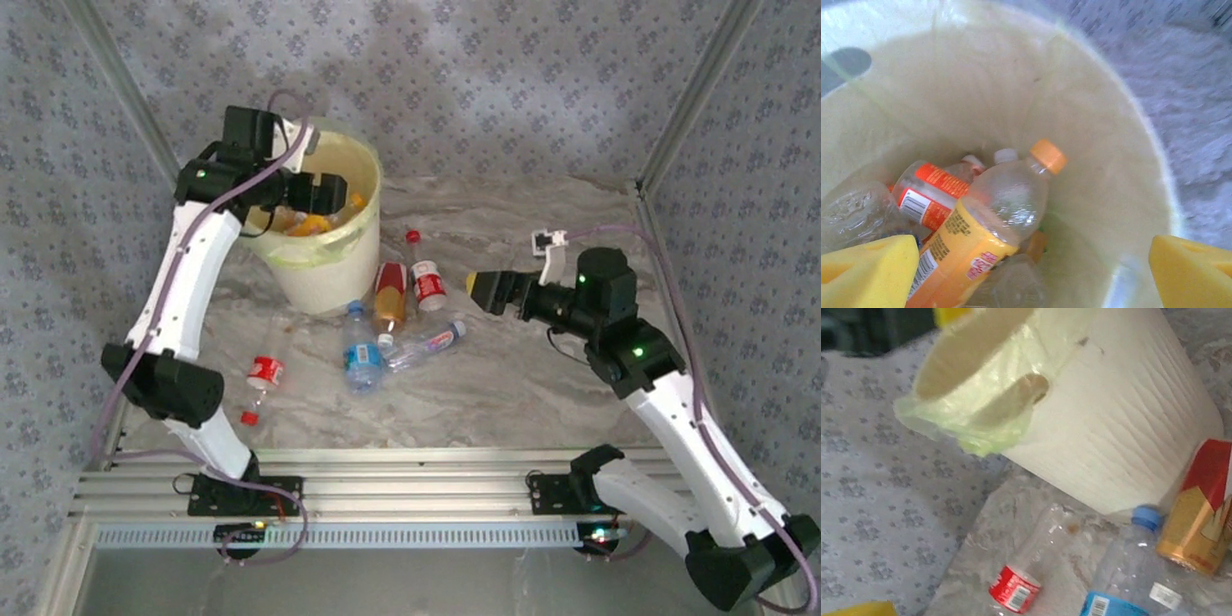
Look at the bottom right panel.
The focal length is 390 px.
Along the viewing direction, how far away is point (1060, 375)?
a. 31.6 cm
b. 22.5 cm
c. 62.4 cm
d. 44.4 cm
a.

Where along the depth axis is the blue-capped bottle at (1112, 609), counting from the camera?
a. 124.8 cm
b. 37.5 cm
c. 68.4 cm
b.

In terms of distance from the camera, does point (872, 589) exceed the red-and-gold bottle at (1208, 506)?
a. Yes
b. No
a.

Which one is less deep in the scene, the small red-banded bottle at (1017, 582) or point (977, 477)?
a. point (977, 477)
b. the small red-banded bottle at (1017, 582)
b.

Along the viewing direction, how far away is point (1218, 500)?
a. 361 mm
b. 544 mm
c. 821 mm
a.

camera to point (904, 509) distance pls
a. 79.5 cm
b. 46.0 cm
a.

